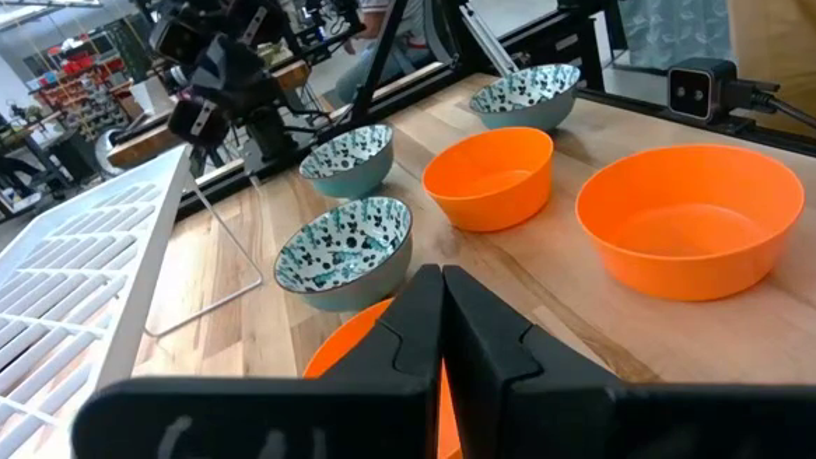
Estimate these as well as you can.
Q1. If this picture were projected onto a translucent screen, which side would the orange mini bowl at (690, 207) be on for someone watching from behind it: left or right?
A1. left

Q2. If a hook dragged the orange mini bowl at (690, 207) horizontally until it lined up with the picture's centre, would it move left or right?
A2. left

